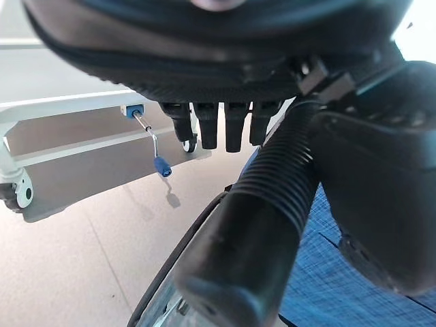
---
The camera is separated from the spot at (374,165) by 5.0 centimetres.
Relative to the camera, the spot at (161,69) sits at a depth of 5.5 centimetres.
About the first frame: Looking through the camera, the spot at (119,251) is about 64.3 centimetres away.
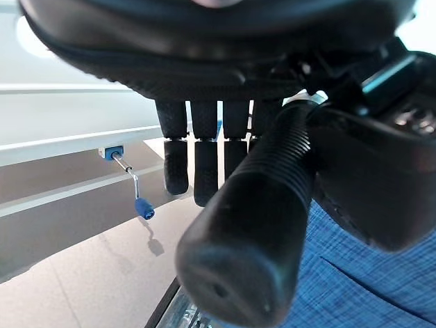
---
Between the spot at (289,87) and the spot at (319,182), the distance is 3.3 centimetres.
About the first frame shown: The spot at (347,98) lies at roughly 4.9 centimetres from the camera.
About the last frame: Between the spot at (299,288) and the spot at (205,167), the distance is 22.5 centimetres.
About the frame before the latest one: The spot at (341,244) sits 8.2 centimetres from the camera.
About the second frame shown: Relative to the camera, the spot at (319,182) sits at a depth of 6.8 centimetres.
